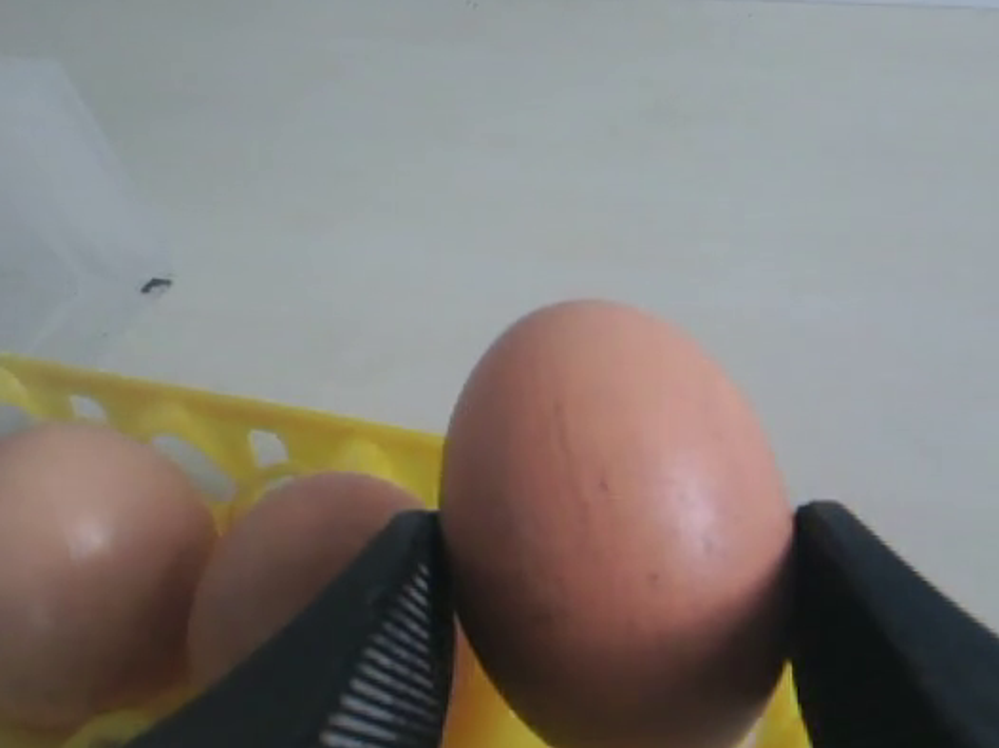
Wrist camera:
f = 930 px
Prompt: How far does the brown egg at (612,534) lie from the point of view of this shot, in inches?
Response: 3.8

Prompt: Gripper-to-brown egg at (612,534) alignment offset, please. [inches] Use signs: + is right and down.
Response: 0.0, -0.7

